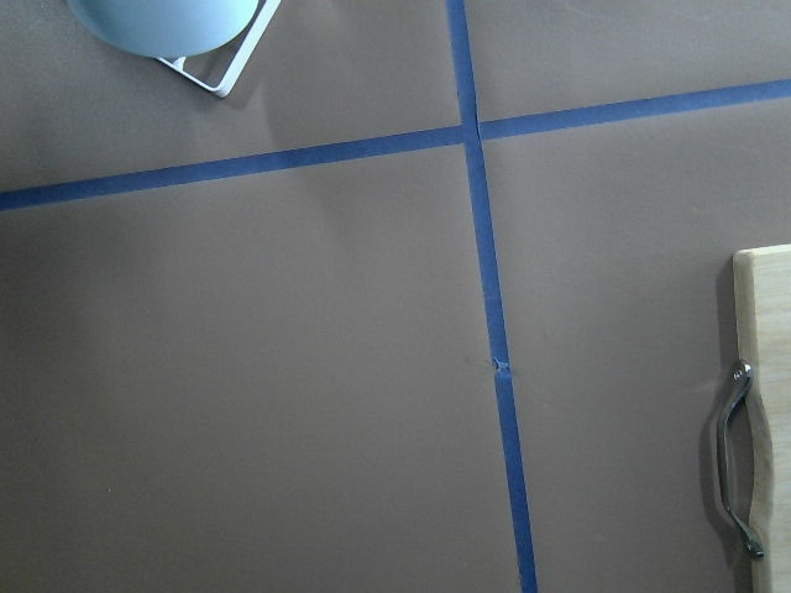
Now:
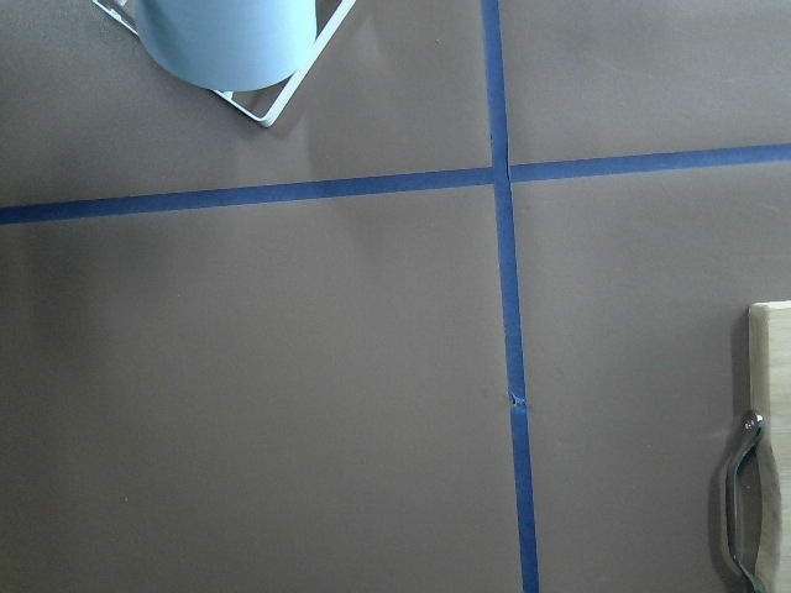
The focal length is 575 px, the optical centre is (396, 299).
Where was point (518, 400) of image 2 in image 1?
[502, 365]
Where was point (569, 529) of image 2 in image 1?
[560, 491]
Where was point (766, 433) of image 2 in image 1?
[755, 382]
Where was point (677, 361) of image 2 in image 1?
[662, 315]
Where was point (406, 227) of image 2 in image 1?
[375, 194]
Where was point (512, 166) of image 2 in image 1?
[482, 123]
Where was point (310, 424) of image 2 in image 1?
[291, 402]
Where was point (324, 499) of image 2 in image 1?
[311, 477]
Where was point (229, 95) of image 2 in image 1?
[179, 65]
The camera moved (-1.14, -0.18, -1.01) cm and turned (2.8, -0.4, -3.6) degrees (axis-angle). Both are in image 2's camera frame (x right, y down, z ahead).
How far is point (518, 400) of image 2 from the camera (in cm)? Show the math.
Same point in image 1: (502, 365)
Lens distortion: small
Corrected for the turn = (502, 365) rotated by (-2.8, 0.4, 3.6) degrees = (502, 400)
Parallax in x = 502 − 518 = -16 px
Pixels from centre = 502 − 396 = 106 px
Depth = (focal length × move right − pixels from centre × move ahead) ÷ parallax = (575 × (-1.14) − 106 × (-1.01)) ÷ (-16) = (-655.5 − (-107.06)) ÷ (-16) = -548.44 ÷ (-16) = 34.3 cm
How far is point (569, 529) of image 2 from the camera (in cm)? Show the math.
Same point in image 1: (560, 491)
Lens distortion: small
Corrected for the turn = (560, 491) rotated by (-2.8, 0.4, 3.6) degrees = (554, 534)
Parallax in x = 554 − 569 = -15 px
Pixels from centre = 554 − 396 = 158 px
Depth = (focal length × move right − pixels from centre × move ahead) ÷ parallax = (575 × (-1.14) − 158 × (-1.01)) ÷ (-15) = (-655.5 − (-159.58)) ÷ (-15) = -495.92 ÷ (-15) = 33.1 cm
